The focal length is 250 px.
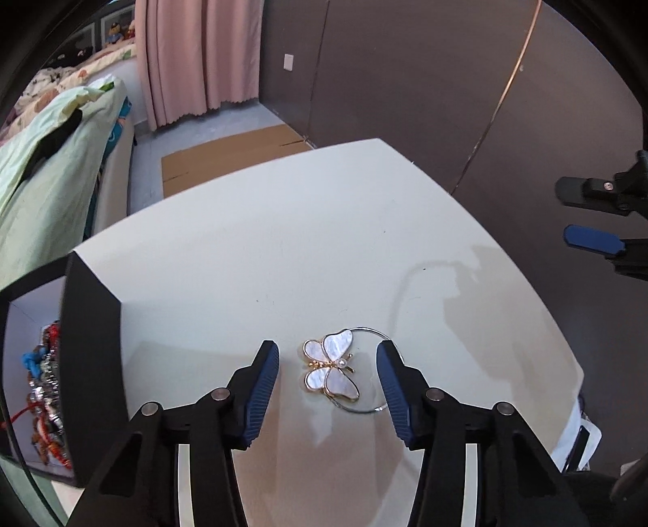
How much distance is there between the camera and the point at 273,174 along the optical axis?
0.212 meters

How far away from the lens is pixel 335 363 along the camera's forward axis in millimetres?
136

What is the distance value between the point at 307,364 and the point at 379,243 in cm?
10.4

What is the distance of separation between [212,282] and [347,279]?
0.294 ft

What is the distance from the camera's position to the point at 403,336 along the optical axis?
0.490ft

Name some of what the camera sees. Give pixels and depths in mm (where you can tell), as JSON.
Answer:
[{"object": "white mother-of-pearl butterfly", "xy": [331, 370], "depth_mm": 133}, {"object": "white table", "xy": [282, 226], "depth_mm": 181}, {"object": "black box", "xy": [90, 357]}, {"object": "dark wall", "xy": [424, 80], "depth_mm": 453}]

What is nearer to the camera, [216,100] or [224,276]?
[224,276]

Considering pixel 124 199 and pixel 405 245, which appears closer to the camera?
pixel 405 245

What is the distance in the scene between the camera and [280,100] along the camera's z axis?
1.090m

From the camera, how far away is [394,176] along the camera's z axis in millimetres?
233

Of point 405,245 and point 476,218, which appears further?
point 476,218

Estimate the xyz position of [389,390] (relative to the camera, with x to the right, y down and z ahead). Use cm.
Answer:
(2.5, 4.3, 9.1)

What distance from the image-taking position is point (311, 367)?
0.437 ft

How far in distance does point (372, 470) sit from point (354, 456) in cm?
1.4

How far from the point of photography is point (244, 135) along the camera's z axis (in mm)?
1061

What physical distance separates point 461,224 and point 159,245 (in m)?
0.263

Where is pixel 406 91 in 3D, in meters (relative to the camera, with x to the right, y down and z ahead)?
(0.224, -0.532, 0.518)

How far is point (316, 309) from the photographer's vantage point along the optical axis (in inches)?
5.97
